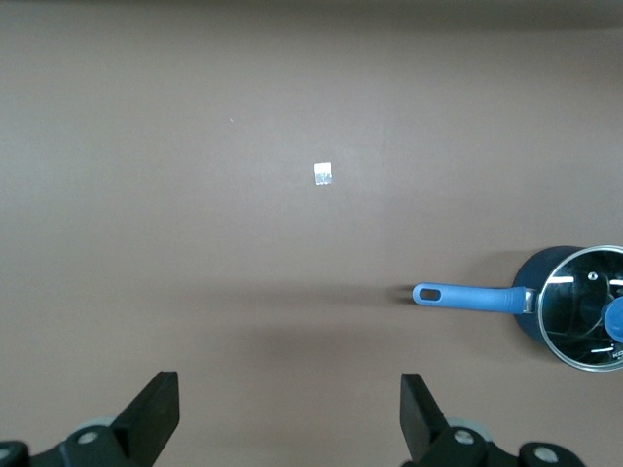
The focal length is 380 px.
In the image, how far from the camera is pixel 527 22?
54.5 cm

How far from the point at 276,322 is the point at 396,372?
0.205 meters

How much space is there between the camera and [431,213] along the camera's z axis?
0.572 meters

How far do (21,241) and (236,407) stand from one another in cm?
42.4

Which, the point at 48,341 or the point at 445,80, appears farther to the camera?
the point at 48,341

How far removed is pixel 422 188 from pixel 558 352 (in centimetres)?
28.6

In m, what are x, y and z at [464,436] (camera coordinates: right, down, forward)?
(0.041, 0.055, 0.103)

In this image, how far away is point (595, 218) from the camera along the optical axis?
57.0cm

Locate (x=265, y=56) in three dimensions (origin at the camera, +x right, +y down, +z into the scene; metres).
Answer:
(-0.073, -0.266, 0.553)

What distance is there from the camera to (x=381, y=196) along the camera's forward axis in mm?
570

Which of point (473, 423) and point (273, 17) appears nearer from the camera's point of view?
point (273, 17)

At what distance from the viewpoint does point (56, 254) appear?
583 millimetres

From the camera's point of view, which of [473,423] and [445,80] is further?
[473,423]

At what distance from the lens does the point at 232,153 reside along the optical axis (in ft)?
1.858

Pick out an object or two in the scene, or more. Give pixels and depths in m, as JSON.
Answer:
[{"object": "pot", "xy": [531, 316], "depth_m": 0.520}, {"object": "small pale tag", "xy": [324, 174], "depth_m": 0.568}]

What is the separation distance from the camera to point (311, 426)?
0.605 meters

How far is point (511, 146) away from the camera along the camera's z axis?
56.0 centimetres

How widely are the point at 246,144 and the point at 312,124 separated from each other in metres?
0.104
